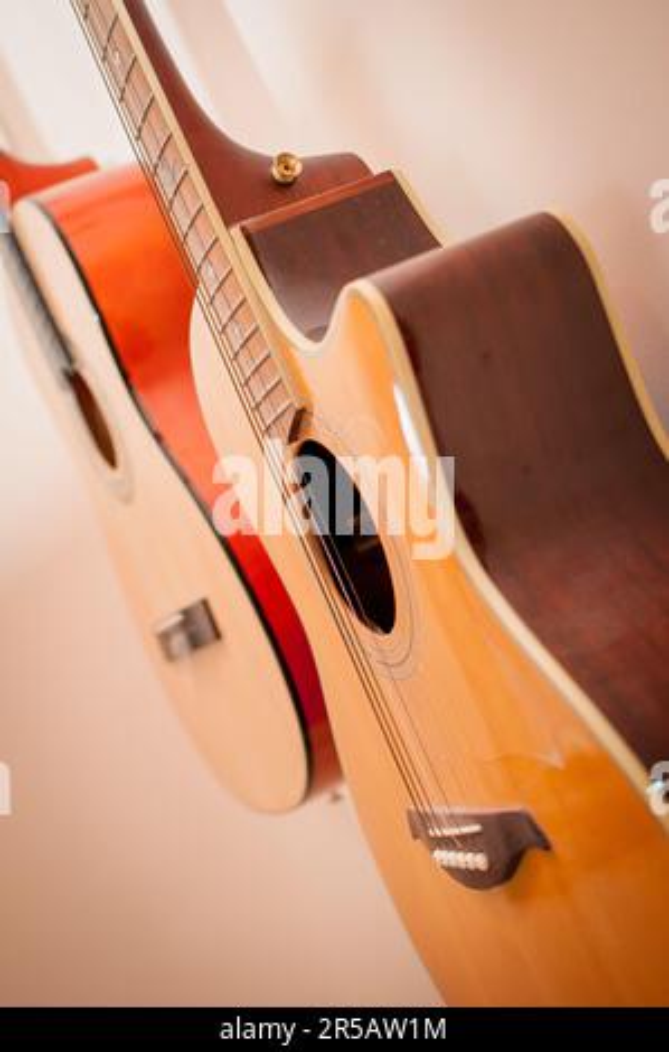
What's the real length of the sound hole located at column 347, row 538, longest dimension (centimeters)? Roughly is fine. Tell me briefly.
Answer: It's 10 cm long.
